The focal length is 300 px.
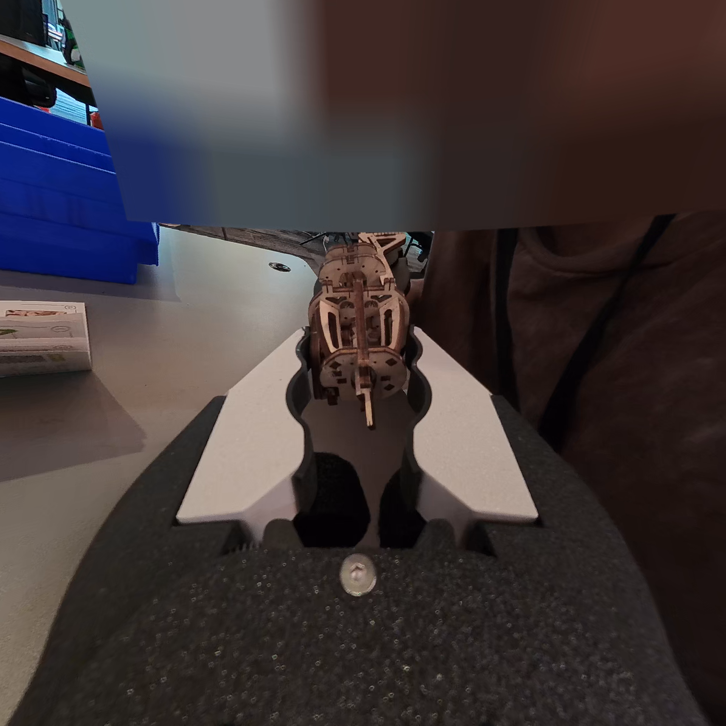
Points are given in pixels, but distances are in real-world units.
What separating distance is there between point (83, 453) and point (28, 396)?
2.18 inches

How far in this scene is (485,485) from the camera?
0.068 m

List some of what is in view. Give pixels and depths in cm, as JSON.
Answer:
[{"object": "grey table", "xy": [177, 353], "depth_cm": 25.3}, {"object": "pale laser-cut wooden model", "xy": [359, 334], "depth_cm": 11.3}, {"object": "folded instruction leaflet", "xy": [39, 338], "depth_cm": 13.9}]

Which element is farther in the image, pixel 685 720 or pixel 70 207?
pixel 70 207

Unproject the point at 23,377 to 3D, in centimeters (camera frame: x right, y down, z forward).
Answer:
(-21.0, 0.9, 18.8)

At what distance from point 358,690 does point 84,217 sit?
0.360 meters

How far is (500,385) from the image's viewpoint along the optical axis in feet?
0.866

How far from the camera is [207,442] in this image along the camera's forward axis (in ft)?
0.256

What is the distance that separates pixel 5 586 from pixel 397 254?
0.327m

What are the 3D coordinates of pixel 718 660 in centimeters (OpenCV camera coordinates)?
(17.4, 14.5, 14.9)

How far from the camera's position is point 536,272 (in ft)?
0.752

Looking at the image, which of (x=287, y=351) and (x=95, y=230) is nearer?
(x=287, y=351)

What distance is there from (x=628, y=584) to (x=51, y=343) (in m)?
0.210

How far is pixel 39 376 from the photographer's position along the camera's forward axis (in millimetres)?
192

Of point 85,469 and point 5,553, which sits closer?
point 5,553

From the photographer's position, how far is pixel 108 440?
175 mm

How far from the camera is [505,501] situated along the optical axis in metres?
0.065

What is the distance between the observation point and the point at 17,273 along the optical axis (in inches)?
10.38
